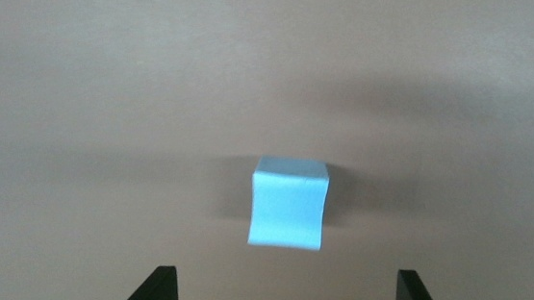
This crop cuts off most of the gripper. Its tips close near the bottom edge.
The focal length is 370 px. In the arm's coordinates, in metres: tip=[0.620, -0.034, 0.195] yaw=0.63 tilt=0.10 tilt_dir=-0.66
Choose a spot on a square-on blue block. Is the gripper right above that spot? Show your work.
Square-on blue block: pixel (290, 187)
Where the gripper would land: (293, 199)
Error right in the image: about -0.002 m
Error up in the image: about 0.010 m
Image right, in the arm's axes = (cos(yaw), sin(yaw)) = (cos(0.63), sin(0.63)) = (0.808, 0.589)
Image up, in the arm's axes = (-sin(yaw), cos(yaw)) = (-0.589, 0.808)
Move = error right * image right + error up * image up = -0.002 * (0.808, 0.589) + 0.010 * (-0.589, 0.808) = (-0.008, 0.007) m
Goal = tip + move = (0.620, -0.034) + (-0.008, 0.007) = (0.612, -0.027) m
Length of the move = sqrt((-0.008)^2 + 0.007^2) = 0.011 m
Lined up (within 0.02 m)? 0.011 < 0.02, so yes
